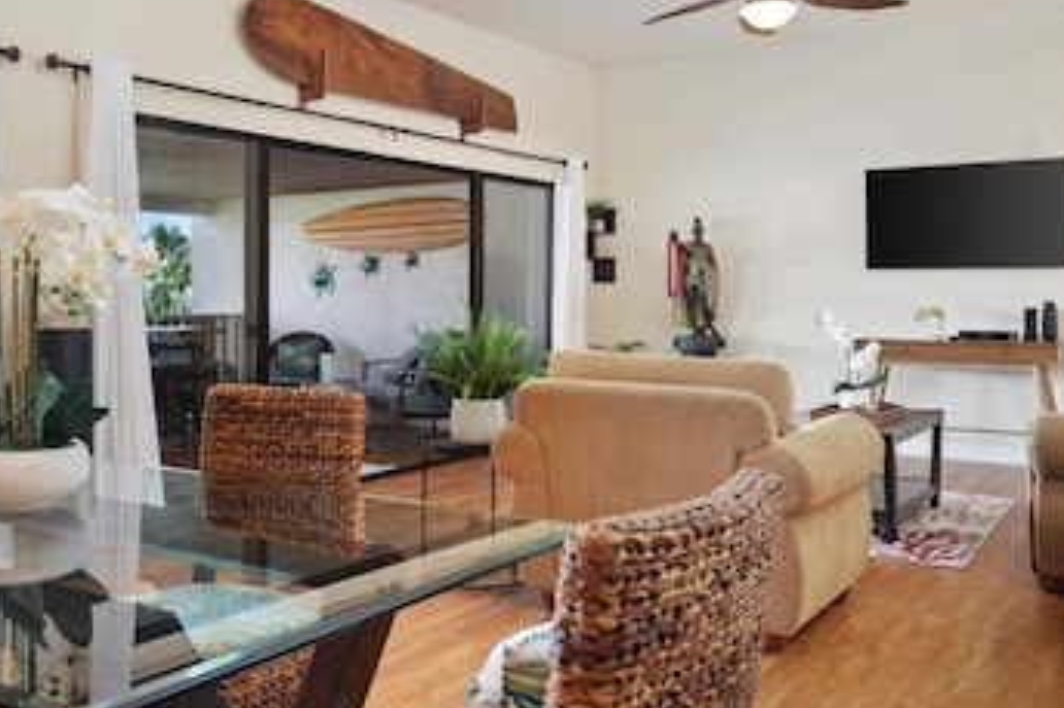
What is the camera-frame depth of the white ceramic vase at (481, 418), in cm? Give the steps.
Edges: (448, 421), (507, 421)
Real size parallel to the image plane ≈ 30.0 cm
Size in pixels = 507 - 448 = 59 px
Focal length ≈ 1110 px
Depth = focal length × real size / size in pixels = 1110 × 30.0 / 59 = 564.4 cm
